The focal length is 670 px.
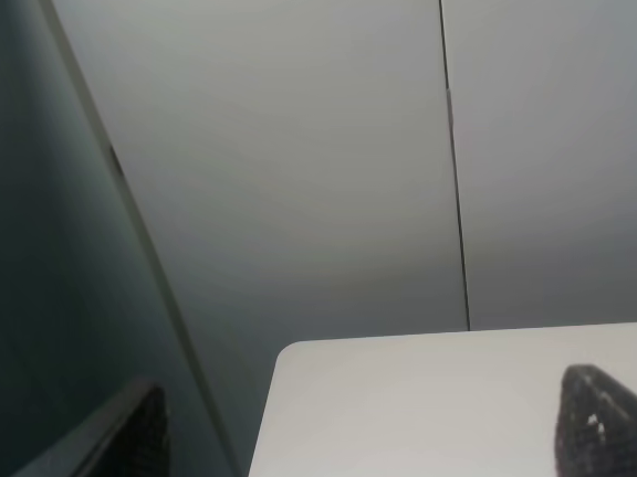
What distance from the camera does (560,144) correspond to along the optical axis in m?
0.80

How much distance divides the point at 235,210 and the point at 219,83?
174 millimetres

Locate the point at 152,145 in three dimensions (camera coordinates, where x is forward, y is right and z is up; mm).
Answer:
(848, -209, 117)

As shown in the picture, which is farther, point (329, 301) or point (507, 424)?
point (329, 301)

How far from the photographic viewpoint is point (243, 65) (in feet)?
2.56

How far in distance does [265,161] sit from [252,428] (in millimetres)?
501

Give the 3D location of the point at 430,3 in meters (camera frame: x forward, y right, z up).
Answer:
(0.722, 0.121, 0.253)

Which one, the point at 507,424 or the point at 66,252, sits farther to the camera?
the point at 66,252

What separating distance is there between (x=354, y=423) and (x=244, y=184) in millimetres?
330

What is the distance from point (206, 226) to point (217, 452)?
0.47 meters

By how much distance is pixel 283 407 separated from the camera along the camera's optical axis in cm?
76.1

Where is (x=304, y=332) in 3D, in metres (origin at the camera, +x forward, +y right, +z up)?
(0.992, -0.020, -0.139)

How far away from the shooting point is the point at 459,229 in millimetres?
874

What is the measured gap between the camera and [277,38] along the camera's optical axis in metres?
0.76

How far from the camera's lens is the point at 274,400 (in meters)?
0.77

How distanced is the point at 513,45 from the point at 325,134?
0.24 m

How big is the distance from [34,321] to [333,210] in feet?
1.34

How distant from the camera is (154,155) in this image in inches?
33.66

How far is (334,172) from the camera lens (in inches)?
33.22

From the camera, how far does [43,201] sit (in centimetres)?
86.0
